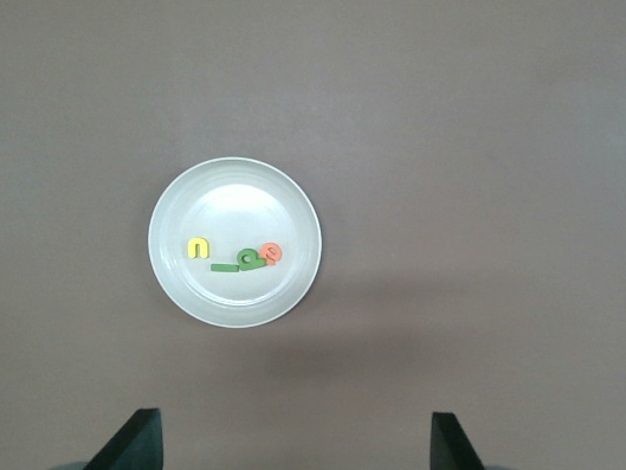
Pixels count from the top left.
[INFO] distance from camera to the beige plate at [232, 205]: 0.550 meters
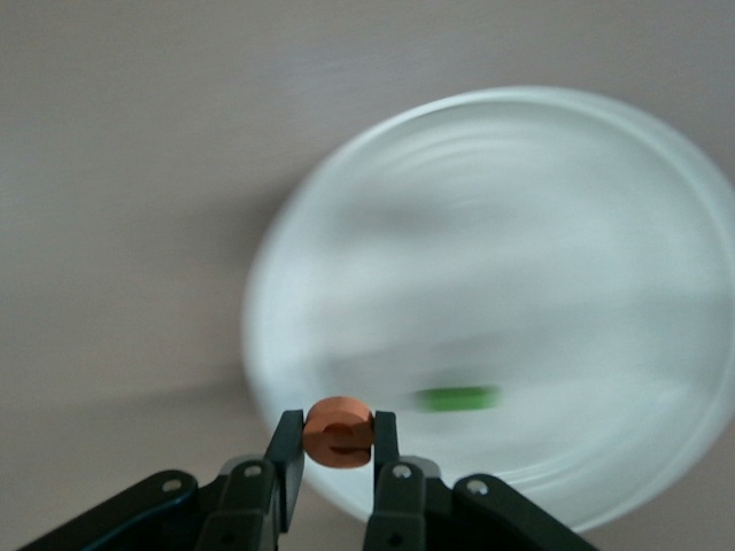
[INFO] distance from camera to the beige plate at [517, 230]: 0.188 meters
